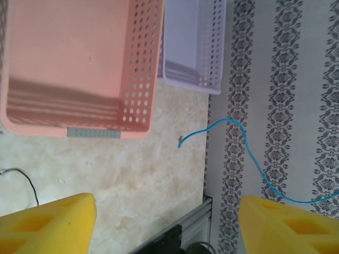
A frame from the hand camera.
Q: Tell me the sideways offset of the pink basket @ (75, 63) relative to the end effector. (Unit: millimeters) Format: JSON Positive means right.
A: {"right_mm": -143}
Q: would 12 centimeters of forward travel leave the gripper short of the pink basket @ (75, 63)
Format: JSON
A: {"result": true}
